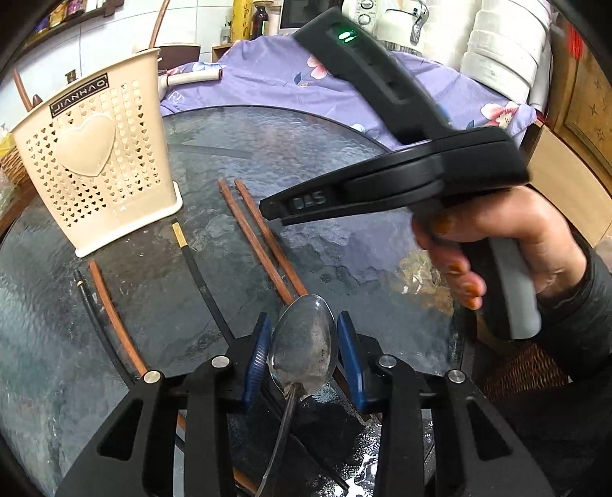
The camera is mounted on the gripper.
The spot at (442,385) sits 6.3cm from the camera.
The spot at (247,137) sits 32.9cm from the camera.
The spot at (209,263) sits 16.7cm from the camera.
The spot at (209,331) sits 13.3cm from the camera.
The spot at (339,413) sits 10.8cm from the camera.
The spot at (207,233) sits 18.7cm from the camera.
